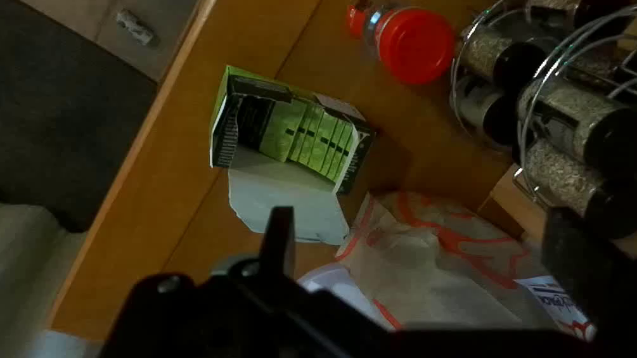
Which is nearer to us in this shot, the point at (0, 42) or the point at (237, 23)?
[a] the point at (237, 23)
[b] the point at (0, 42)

a

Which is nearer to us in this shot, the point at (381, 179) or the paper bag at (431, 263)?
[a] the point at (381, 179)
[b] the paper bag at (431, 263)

b

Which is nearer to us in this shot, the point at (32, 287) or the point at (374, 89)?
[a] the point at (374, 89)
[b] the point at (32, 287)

a

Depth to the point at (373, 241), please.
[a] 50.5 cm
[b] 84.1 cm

a

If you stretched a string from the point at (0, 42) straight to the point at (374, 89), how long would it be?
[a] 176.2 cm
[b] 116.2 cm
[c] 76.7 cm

b

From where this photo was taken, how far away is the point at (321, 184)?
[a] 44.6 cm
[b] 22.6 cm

a

